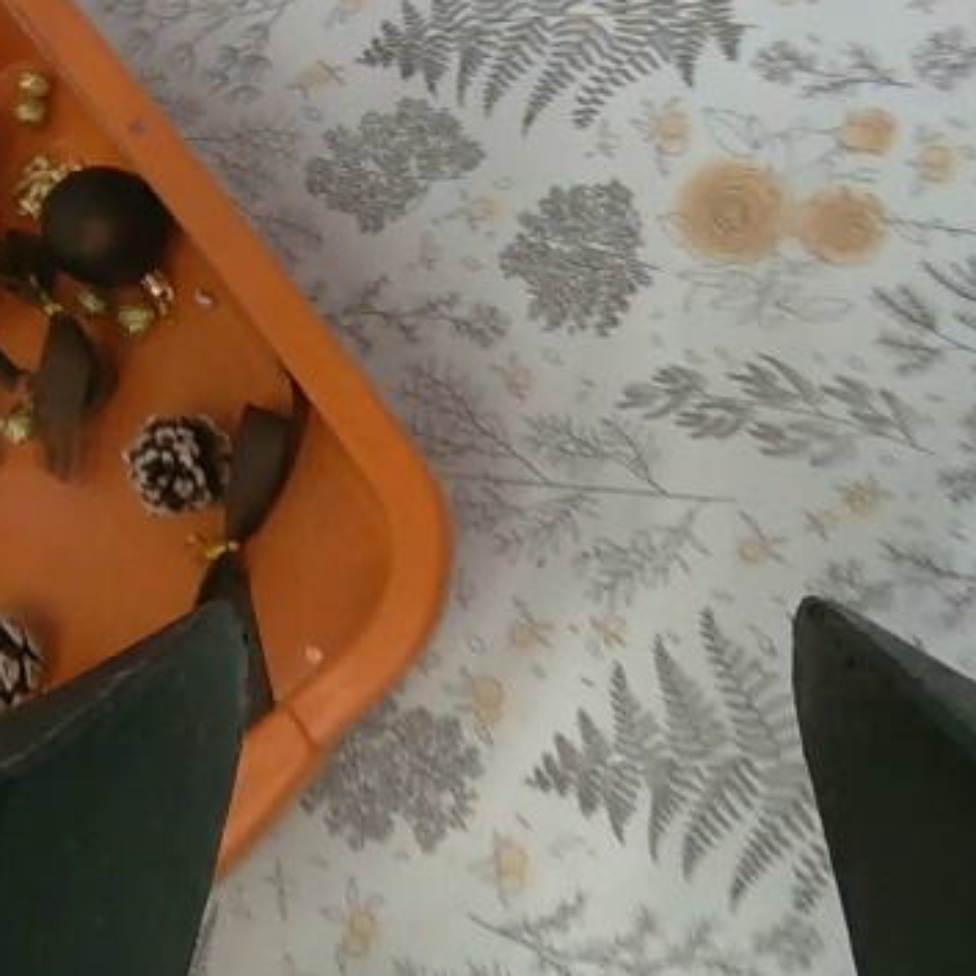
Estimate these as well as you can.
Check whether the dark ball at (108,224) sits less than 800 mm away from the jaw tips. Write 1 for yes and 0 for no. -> 1
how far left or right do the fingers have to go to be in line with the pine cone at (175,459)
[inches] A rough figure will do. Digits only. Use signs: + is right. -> -5
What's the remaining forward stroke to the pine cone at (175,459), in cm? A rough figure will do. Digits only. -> 18
